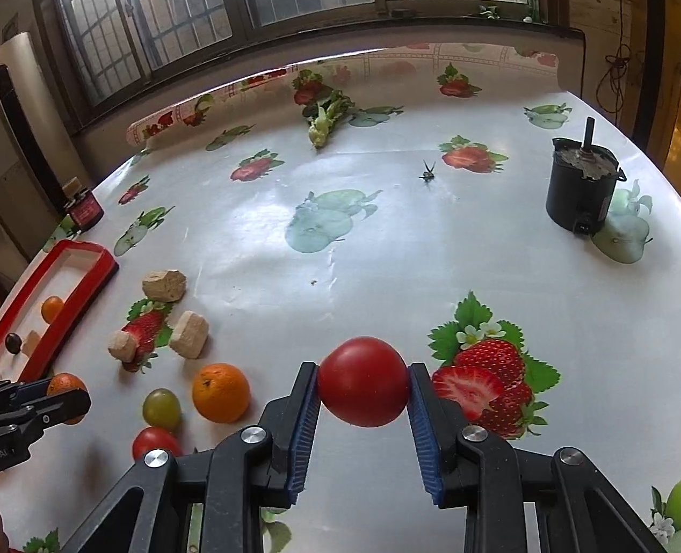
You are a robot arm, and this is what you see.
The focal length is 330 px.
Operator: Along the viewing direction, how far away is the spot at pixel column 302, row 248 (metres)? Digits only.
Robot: 0.271
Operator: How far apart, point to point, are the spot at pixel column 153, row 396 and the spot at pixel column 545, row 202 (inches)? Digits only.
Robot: 13.6
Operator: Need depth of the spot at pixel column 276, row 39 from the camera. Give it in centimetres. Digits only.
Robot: 108.1
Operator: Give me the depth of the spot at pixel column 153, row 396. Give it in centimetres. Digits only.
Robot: 17.3
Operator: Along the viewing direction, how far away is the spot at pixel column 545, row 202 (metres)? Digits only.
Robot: 0.253
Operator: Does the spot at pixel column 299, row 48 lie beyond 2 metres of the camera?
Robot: no
